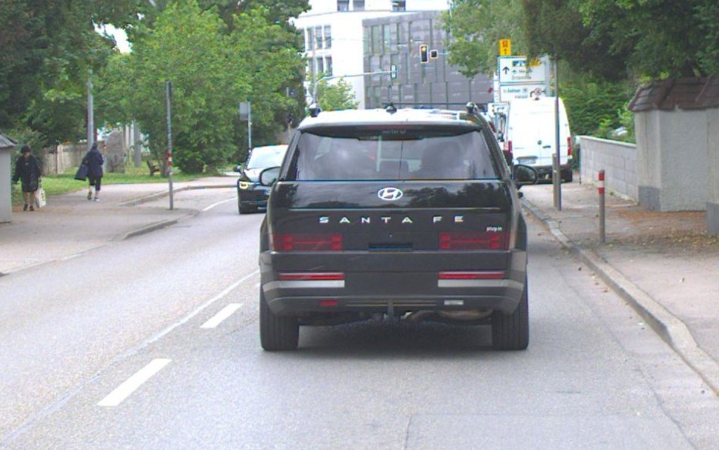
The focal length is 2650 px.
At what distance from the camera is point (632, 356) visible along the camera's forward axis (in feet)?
63.6

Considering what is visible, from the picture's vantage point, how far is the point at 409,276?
57.2 feet

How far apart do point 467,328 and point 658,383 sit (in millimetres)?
1301

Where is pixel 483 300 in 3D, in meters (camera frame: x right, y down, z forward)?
(0.82, 0.50, 17.63)

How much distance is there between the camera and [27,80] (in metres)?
46.0

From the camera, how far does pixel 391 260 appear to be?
17467 mm

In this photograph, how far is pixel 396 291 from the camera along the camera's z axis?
57.2ft

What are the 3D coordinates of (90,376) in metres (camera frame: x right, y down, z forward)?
(-1.83, 1.03, 18.06)

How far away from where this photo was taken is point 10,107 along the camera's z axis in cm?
4515

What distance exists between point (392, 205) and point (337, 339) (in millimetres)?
1322

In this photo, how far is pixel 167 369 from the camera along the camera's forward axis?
18.6 m

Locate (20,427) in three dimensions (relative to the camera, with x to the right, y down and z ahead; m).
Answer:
(-1.88, 1.12, 14.71)

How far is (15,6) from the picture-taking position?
43368 mm

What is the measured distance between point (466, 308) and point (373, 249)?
0.74m

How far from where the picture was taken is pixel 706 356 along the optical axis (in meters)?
18.7
